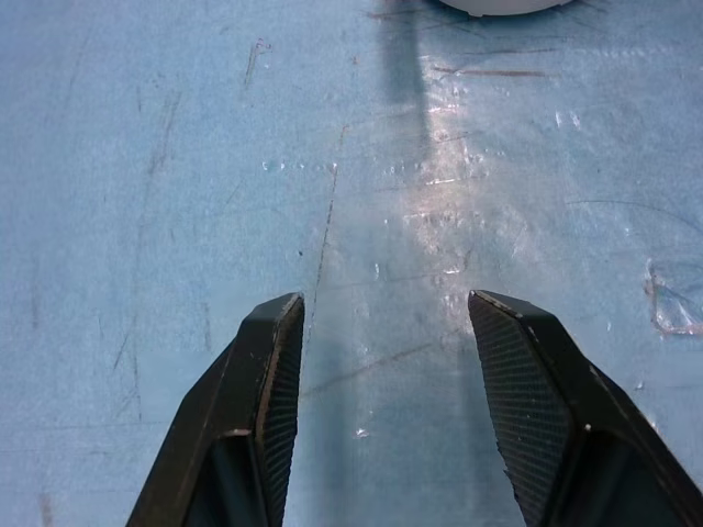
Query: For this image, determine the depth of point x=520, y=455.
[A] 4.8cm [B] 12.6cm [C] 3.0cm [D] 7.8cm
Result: D
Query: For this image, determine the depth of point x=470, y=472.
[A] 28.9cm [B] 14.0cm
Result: B
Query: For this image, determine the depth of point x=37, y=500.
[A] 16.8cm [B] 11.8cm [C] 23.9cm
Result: A
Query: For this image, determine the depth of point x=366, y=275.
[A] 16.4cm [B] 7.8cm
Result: A
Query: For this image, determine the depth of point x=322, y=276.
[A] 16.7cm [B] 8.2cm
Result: A
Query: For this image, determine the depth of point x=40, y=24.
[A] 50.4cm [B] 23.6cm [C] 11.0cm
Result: B
